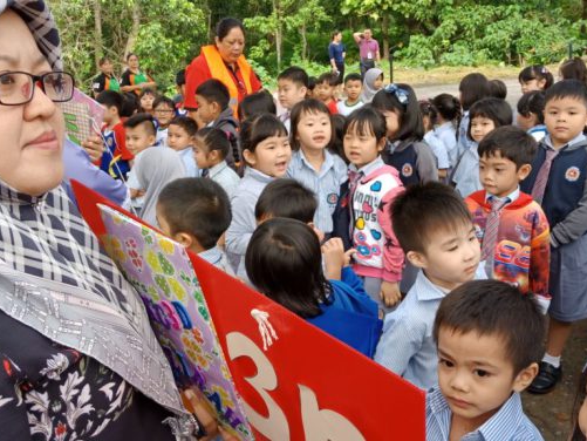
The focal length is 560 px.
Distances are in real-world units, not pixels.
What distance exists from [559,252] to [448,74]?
49.9 feet

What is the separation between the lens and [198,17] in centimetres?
1649

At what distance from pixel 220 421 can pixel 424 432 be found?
2.71ft

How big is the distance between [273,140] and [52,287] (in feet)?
7.43

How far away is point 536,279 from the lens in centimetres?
292

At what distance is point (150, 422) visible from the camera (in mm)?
1294

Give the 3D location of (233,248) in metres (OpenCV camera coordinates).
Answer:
(-0.32, 0.15, 3.00)

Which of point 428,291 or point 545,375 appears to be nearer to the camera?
point 428,291

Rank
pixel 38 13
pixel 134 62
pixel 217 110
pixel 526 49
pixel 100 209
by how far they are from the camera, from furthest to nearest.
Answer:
pixel 526 49
pixel 134 62
pixel 217 110
pixel 100 209
pixel 38 13

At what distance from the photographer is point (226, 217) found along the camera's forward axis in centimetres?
245

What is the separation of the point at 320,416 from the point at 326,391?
0.36 ft

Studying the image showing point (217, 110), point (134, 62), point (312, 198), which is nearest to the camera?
point (312, 198)

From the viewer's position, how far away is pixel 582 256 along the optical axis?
3.06 metres

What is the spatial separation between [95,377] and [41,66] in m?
0.64

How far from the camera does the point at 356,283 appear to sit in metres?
2.53

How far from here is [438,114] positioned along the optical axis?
5310 millimetres

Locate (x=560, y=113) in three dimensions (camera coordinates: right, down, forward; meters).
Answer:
(1.52, -0.61, 3.09)

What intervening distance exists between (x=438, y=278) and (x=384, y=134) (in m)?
1.41

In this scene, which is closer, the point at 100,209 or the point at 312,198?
the point at 100,209

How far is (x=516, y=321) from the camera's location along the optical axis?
59.7 inches

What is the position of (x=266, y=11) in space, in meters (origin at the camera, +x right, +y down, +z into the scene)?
(-1.04, -8.16, 21.77)

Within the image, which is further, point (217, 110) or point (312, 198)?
point (217, 110)

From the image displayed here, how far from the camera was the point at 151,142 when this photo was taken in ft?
16.1
